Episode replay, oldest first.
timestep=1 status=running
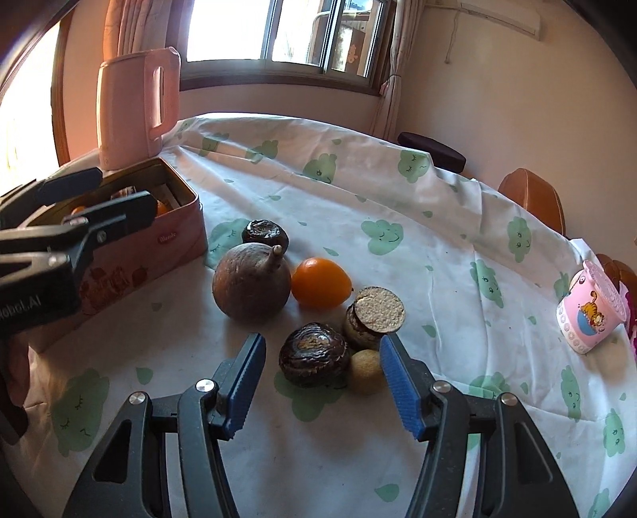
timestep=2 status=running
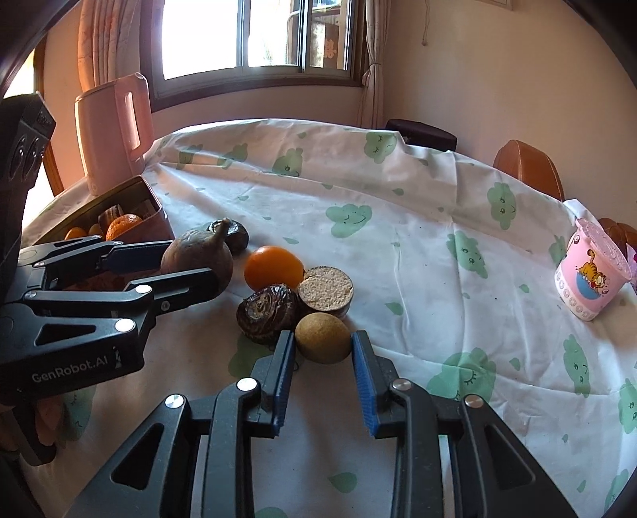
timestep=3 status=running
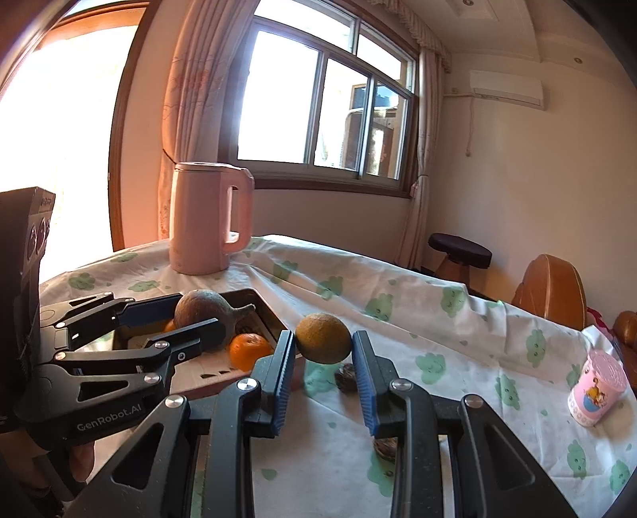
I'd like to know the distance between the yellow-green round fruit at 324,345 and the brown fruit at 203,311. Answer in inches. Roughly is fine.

3

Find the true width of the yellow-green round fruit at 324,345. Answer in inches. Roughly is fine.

1

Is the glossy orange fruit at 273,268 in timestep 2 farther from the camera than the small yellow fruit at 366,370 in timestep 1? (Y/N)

Y

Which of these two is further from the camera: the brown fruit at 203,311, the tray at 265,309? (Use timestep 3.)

tray

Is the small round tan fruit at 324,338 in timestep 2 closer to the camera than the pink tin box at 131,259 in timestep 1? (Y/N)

Y

